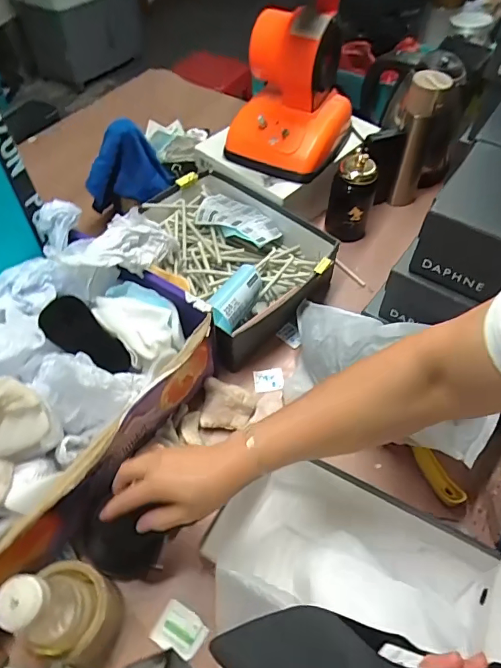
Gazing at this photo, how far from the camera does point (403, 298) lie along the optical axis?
58.6 centimetres

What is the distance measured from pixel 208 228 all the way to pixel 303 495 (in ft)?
1.504

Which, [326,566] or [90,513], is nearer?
[326,566]

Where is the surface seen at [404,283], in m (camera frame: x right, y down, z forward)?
(0.191, -0.062, 0.570)

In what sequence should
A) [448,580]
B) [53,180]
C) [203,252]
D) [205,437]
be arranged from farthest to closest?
1. [53,180]
2. [203,252]
3. [205,437]
4. [448,580]

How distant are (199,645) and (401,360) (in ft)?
1.266

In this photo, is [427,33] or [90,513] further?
[427,33]

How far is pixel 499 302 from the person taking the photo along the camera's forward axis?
32.7 centimetres

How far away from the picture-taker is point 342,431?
0.424m

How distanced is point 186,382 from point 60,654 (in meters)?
0.313

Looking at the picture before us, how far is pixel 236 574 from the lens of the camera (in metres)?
0.470

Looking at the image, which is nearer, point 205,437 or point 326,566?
point 326,566

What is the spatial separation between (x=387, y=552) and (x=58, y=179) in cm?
94.4

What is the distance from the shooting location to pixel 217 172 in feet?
2.730

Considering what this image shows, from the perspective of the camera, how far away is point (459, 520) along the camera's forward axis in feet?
1.904

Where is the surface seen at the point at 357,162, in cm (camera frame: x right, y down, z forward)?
(18.4, -29.5, 79.0)

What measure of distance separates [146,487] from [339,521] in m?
0.267

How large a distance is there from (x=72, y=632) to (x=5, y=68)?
2581 mm

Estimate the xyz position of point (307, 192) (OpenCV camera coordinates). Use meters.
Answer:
(0.101, -0.253, 0.823)

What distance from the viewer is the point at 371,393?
1.357ft

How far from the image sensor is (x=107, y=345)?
591 millimetres

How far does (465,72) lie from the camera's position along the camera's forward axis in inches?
33.85

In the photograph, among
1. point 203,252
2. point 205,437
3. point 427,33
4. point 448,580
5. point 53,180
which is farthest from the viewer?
point 427,33
